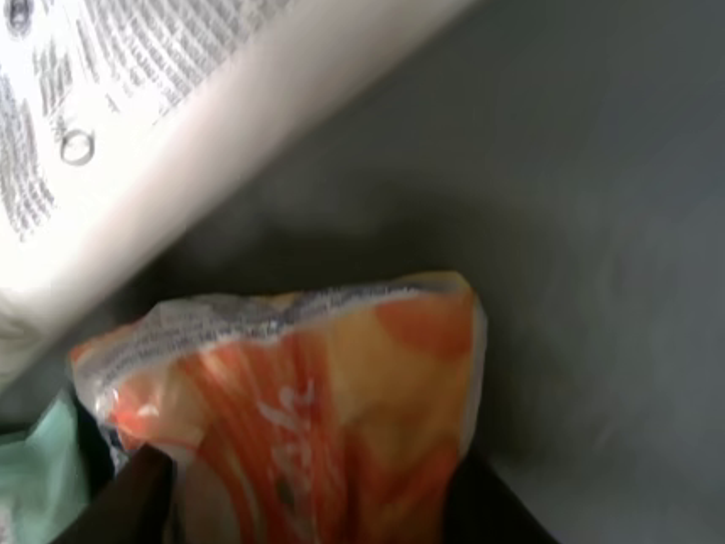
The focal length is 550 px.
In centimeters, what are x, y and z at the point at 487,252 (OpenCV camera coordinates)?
(2.2, -0.4, 10.2)

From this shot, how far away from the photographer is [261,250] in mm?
106

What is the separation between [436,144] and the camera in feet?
0.329

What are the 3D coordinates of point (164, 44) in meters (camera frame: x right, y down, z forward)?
(-0.025, -0.029, 0.067)

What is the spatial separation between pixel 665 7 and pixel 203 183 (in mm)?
79

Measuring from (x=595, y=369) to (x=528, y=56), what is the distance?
56 mm

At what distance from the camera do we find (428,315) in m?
0.079

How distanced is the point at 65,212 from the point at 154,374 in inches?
1.07

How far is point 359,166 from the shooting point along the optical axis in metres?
0.102

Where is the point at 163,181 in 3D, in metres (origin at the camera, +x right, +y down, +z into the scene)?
(-0.028, -0.013, 0.074)

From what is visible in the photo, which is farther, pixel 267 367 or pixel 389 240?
pixel 389 240

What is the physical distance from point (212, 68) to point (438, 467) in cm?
6.0

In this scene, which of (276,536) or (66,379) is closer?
(276,536)

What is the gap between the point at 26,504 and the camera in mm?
99

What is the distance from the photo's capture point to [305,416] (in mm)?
75

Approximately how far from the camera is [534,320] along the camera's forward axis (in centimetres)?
10.3

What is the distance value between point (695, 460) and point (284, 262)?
82 mm

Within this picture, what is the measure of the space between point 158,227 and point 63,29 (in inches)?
1.18

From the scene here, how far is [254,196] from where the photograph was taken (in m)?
0.105

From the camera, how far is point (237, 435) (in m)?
0.075

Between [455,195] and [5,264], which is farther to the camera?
[455,195]
